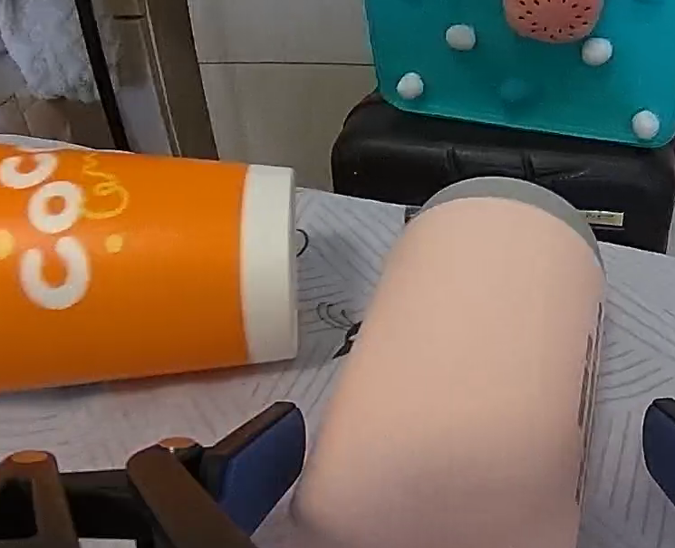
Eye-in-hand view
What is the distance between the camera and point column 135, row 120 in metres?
1.140 meters

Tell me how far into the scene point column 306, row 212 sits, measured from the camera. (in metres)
0.270 meters

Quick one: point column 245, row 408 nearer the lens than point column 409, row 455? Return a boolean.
False

